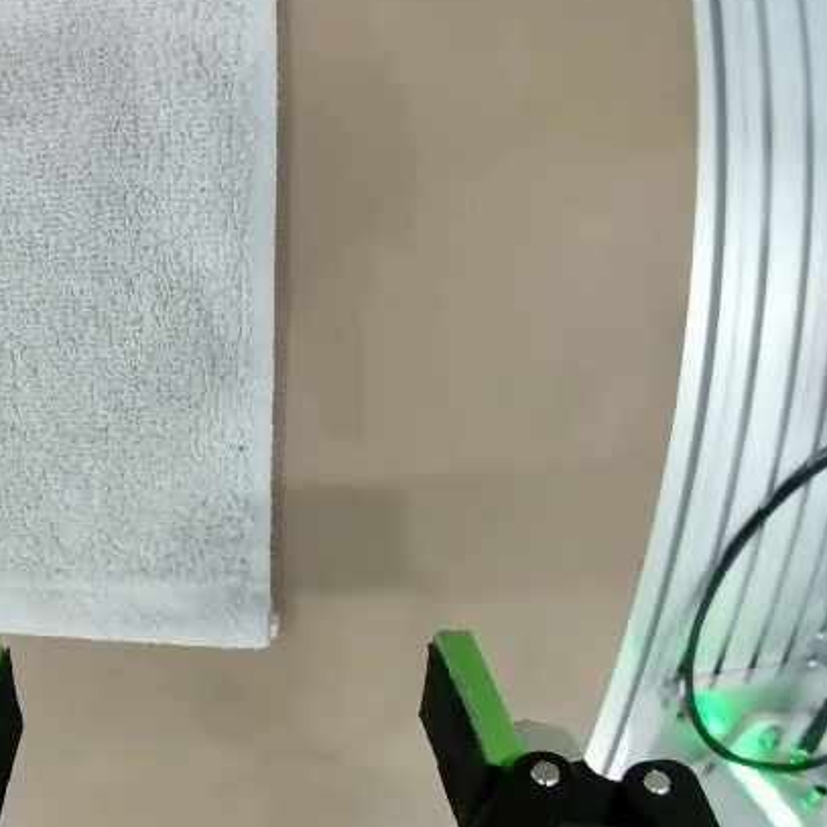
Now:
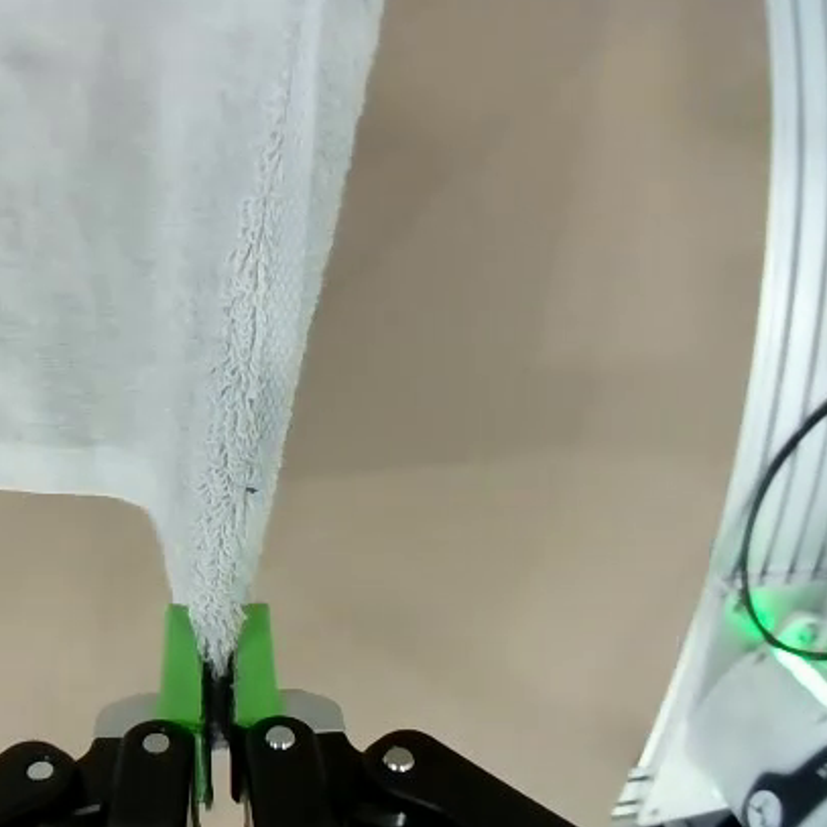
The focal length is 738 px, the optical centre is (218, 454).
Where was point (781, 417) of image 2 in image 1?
[741, 490]
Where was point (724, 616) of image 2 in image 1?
[665, 726]
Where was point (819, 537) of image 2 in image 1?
[790, 623]
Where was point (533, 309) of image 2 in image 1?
[280, 425]
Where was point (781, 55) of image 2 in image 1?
[738, 27]
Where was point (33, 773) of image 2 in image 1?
on the gripper
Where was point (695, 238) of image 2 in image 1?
[562, 297]
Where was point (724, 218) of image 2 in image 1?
[613, 261]
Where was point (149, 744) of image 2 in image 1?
on the gripper
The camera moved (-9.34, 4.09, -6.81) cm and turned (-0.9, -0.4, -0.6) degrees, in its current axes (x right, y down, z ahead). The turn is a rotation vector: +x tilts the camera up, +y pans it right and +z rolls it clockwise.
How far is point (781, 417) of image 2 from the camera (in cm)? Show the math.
In image 1: (741, 490)
Lens distortion: too large to triangulate
Depth by eye ≈ 38.4 cm
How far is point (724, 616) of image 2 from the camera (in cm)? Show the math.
In image 1: (665, 726)
Lens distortion: too large to triangulate
Depth by eye ≈ 43.3 cm
